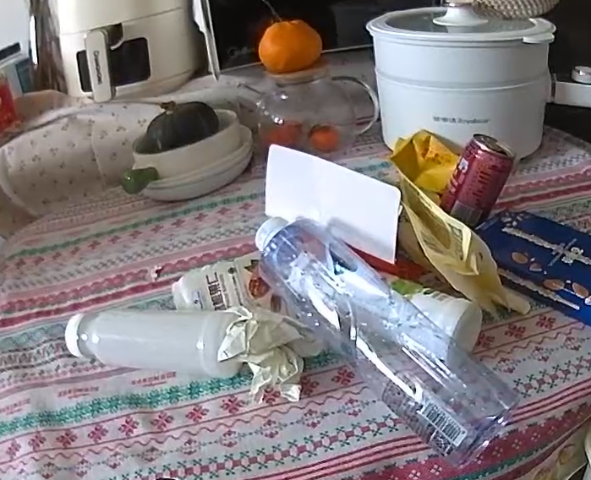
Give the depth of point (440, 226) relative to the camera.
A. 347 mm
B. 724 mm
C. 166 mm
A.
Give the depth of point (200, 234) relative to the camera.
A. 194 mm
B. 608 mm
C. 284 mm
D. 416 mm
B.
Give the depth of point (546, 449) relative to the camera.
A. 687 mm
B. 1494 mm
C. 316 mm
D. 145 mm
C.
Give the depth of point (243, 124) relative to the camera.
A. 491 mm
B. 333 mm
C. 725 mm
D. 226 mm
C.
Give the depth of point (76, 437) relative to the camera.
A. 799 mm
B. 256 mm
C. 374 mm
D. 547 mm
C.
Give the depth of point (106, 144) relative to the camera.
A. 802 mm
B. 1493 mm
A.
